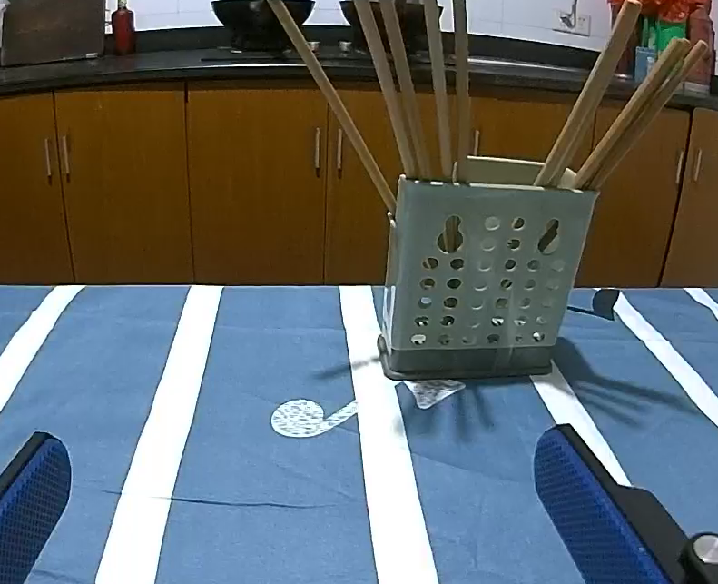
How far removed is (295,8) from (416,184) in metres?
1.428

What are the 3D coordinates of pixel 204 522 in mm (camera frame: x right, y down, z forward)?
(-78, 121, 268)

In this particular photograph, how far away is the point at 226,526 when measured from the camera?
0.267 m

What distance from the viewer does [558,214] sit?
0.352m

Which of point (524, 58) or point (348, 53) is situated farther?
point (524, 58)

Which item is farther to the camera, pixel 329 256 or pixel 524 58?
pixel 524 58

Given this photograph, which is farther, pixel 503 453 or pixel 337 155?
pixel 337 155

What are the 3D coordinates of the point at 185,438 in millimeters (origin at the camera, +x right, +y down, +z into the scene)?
(-105, 91, 324)

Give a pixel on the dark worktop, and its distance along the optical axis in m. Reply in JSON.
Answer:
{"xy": [123, 67], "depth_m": 1.412}

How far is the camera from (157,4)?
1757 millimetres

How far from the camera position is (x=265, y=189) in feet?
5.024

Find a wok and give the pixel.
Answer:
(262, 9)

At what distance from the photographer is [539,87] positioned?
58.77 inches

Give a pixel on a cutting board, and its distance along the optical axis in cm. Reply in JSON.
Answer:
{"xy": [51, 23], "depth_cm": 166.8}

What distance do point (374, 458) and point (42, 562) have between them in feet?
0.646

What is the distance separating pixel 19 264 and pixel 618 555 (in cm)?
182.9

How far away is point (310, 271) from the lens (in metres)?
1.663

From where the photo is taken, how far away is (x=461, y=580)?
0.246 m

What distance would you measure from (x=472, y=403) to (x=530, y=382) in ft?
0.187

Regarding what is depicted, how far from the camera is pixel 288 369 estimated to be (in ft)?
1.319
